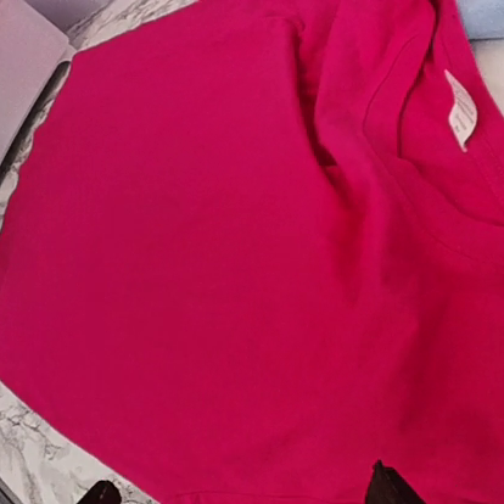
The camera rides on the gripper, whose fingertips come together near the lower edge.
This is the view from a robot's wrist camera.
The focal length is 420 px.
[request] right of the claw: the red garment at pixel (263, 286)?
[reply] yep
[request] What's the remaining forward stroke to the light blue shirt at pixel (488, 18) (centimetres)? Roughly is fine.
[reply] Close to 17 centimetres.
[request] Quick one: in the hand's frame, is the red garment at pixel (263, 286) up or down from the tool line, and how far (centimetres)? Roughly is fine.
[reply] Move the gripper 2 centimetres down.
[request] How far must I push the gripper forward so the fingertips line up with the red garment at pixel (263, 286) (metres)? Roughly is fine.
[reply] Roughly 0.16 metres.
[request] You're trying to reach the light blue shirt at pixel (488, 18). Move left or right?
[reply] Right, no doubt.
